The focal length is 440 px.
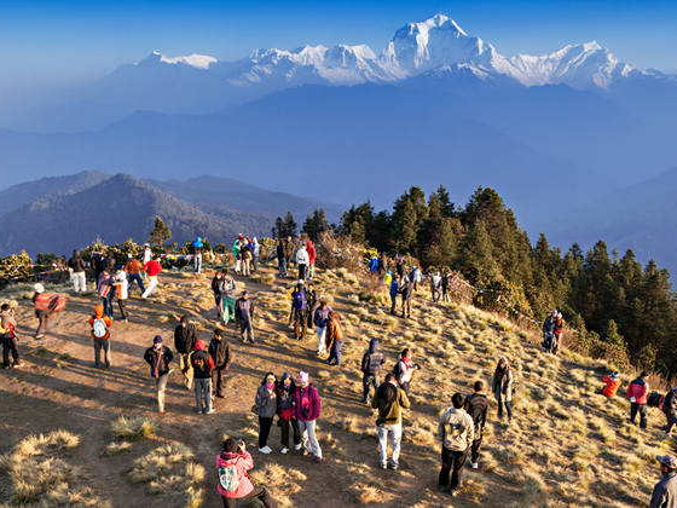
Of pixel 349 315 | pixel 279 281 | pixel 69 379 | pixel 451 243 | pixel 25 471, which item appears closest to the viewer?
pixel 25 471

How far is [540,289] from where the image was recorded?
47.6 m

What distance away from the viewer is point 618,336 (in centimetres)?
3724

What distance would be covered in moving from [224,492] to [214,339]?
406 centimetres

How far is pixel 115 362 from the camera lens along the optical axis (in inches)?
530

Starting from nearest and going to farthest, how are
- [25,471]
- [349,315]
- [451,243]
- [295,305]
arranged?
1. [25,471]
2. [295,305]
3. [349,315]
4. [451,243]

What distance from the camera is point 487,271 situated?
114 feet

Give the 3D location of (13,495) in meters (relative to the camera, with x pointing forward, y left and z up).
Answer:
(8.06, 5.70, -4.26)

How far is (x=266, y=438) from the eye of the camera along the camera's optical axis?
946 cm

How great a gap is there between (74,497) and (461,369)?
38.9 feet

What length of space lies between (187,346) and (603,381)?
15383 millimetres

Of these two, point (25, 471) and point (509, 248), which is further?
point (509, 248)

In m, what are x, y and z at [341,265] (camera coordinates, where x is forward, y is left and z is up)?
(28.84, -0.26, -0.76)

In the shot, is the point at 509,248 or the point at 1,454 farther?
the point at 509,248

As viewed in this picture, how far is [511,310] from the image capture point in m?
26.1

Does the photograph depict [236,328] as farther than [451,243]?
No

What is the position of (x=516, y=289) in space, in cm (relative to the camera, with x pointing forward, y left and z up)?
(3080, -1287, -257)

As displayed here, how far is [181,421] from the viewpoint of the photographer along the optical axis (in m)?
10.7

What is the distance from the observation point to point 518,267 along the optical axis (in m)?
46.9

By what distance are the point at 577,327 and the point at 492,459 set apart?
34.6m

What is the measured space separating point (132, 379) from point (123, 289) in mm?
4189

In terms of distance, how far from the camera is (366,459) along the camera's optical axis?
31.7 ft

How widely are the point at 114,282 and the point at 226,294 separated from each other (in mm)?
3875
